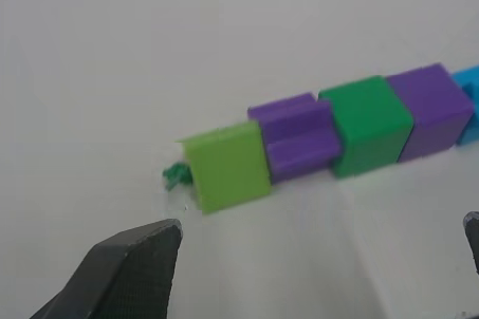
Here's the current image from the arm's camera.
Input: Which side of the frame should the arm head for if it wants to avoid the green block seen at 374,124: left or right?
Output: left
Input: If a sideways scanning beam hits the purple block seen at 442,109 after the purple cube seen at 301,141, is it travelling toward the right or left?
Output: right
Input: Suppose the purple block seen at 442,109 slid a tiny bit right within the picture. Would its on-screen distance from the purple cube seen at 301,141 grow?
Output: yes
